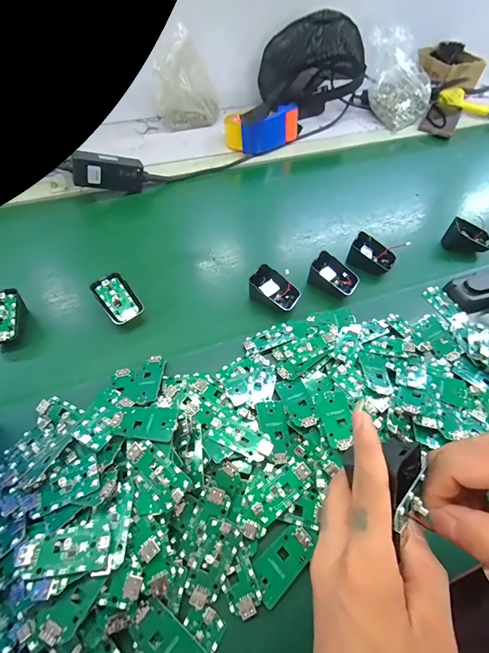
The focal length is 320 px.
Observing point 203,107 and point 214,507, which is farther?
point 203,107

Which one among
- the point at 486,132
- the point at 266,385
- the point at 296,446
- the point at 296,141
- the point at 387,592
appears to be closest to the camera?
the point at 387,592

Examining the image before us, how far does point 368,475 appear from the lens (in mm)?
177

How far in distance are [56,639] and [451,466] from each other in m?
0.284

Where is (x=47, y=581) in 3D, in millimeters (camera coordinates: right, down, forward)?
(-141, 182, 228)

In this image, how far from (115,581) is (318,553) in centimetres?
16.7

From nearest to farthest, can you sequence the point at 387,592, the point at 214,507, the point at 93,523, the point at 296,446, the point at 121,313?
the point at 387,592 < the point at 93,523 < the point at 214,507 < the point at 296,446 < the point at 121,313

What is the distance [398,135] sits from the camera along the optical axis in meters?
0.760

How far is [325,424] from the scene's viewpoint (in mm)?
328

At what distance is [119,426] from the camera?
12.02 inches

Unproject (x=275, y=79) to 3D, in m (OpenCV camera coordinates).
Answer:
(0.080, -0.628, 0.811)

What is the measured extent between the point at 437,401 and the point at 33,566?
1.306 feet

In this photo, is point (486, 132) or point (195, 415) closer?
point (195, 415)

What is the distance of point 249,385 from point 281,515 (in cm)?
12.8

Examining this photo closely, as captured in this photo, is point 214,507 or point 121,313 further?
point 121,313

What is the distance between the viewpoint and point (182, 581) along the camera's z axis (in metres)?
0.268

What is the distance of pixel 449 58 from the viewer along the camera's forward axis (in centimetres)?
88.3

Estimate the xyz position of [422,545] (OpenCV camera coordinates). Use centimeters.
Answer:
(10.0, 12.3, 17.9)

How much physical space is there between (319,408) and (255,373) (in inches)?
3.17

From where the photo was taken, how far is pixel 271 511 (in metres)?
0.293

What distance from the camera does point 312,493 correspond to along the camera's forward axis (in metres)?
0.303

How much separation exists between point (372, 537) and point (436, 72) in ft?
3.743

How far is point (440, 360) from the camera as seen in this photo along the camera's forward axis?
39.6cm
